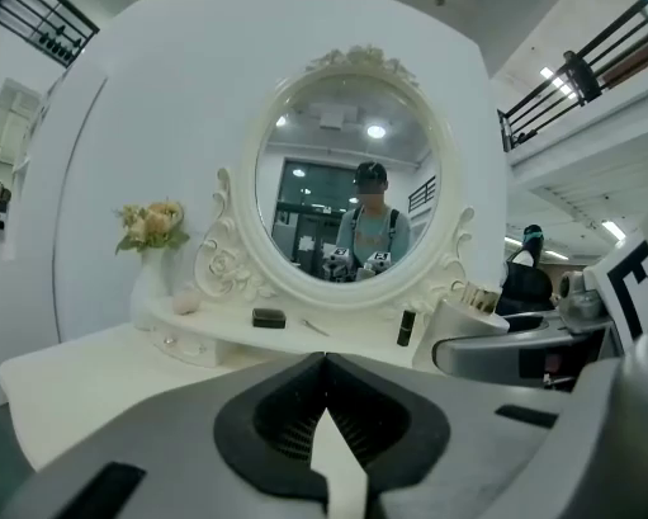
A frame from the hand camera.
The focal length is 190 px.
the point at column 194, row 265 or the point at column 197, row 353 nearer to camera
The point at column 197, row 353.

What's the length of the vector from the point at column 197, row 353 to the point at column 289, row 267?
253 millimeters.

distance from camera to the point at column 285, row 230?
444 millimeters.

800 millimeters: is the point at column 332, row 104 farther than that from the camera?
No.

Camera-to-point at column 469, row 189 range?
408 millimeters.

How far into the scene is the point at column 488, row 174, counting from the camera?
410 millimeters.

